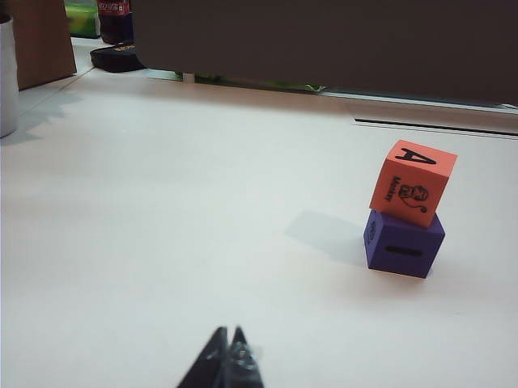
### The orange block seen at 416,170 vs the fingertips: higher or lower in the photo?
In the photo, the orange block seen at 416,170 appears higher than the fingertips.

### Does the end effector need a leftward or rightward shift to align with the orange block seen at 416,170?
The orange block seen at 416,170? right.

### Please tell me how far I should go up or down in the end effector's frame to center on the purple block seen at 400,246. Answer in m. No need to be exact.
It's 0.11 m down in the gripper's frame.

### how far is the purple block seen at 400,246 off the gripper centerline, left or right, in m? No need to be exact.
Something like 0.12 m right.

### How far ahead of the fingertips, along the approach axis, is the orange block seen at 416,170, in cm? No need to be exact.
About 20 cm, forward only.

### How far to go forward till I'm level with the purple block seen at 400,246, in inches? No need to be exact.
Around 7 in to go.

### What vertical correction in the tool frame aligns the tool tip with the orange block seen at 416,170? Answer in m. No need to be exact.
Move the gripper 0.04 m down.

